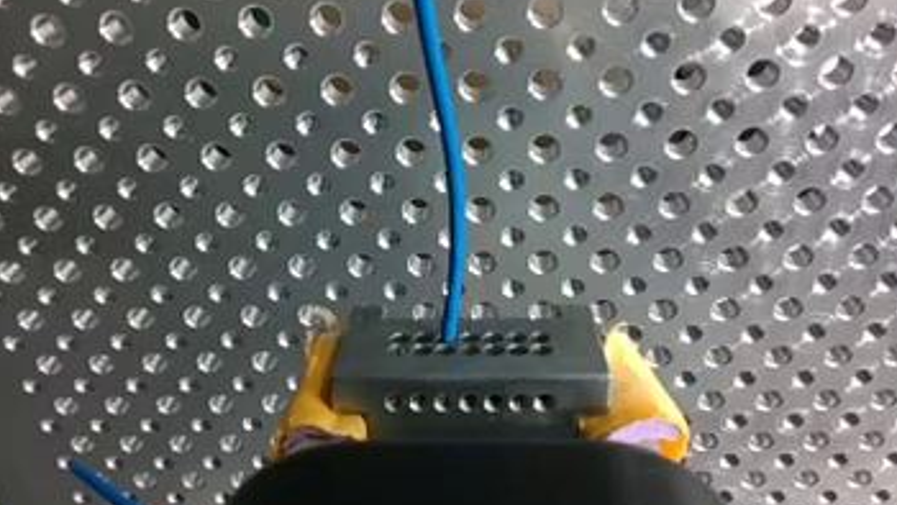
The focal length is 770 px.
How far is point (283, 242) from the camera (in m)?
0.25
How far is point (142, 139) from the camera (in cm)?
23.5
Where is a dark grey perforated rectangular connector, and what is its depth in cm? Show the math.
Location: (503, 383)
Edge pixels: (334, 372), (606, 372)
Size in pixels = 606 - 334 = 272 px
True size ~ 4.0 cm
Distance from the camera = focal length * true size / size in pixels = 770 * 4.0 / 272 = 11.3 cm
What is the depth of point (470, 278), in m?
0.26
